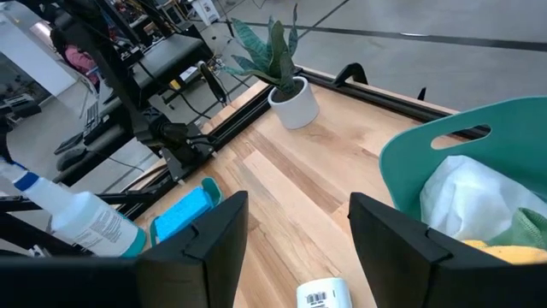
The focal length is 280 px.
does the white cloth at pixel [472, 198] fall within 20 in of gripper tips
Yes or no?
Yes
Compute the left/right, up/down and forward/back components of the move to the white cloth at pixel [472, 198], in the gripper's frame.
7.4 in to the right; 3.2 in down; 5.9 in forward
